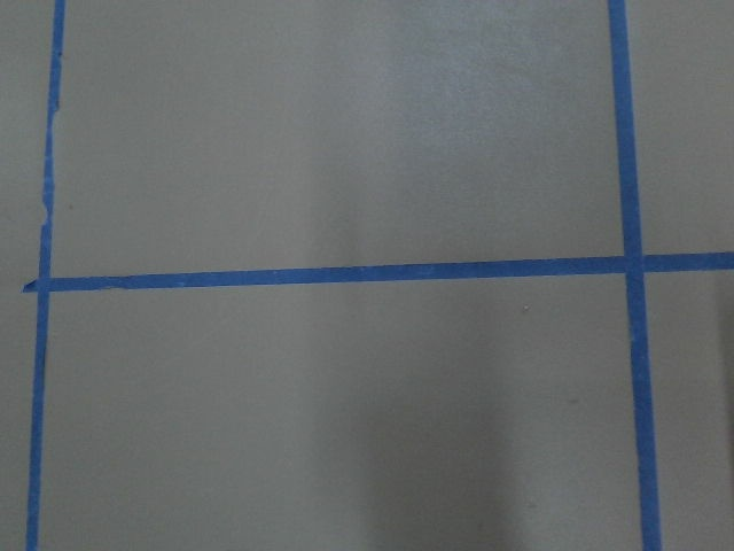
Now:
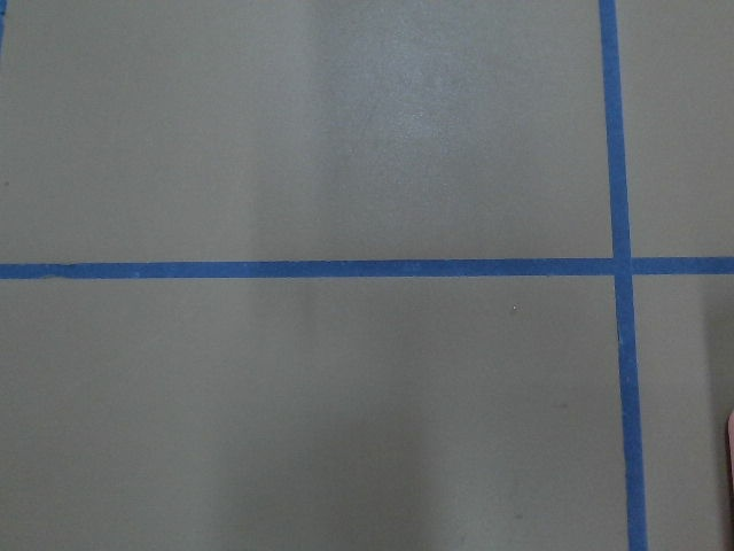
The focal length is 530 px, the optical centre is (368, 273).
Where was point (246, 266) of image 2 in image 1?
[275, 275]
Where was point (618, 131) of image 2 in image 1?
[629, 128]
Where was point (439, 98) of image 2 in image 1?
[449, 107]
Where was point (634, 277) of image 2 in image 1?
[646, 274]
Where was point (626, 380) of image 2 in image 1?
[638, 376]
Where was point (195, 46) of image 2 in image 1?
[224, 73]
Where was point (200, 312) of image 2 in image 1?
[236, 317]
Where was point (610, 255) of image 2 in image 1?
[621, 253]
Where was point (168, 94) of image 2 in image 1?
[202, 120]
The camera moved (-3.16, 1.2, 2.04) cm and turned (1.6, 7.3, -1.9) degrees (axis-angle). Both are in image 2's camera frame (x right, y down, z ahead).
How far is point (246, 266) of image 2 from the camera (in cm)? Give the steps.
In image 1: (275, 275)
Lens distortion: small
Corrected for the turn = (275, 275) rotated by (-1.6, -7.3, 1.9) degrees = (203, 286)
Shift in x = 203 - 246 = -43 px
Pixels from centre = 203 - 368 = -165 px
Depth = (focal length * move right - pixels from centre * move ahead) / shift = (530 * (-3.16) - (-165) * 2.04) / (-43) = (-1674.8 - (-336.6)) / (-43) = -1338.2 / (-43) = 31.1 cm
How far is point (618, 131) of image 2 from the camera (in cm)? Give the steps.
In image 1: (629, 128)
Lens distortion: small
Corrected for the turn = (629, 128) rotated by (-1.6, -7.3, 1.9) degrees = (552, 158)
Shift in x = 552 - 618 = -66 px
Pixels from centre = 552 - 368 = 184 px
Depth = (focal length * move right - pixels from centre * move ahead) / shift = (530 * (-3.16) - 184 * 2.04) / (-66) = (-1674.8 - 375.36) / (-66) = -2050.16 / (-66) = 31.1 cm
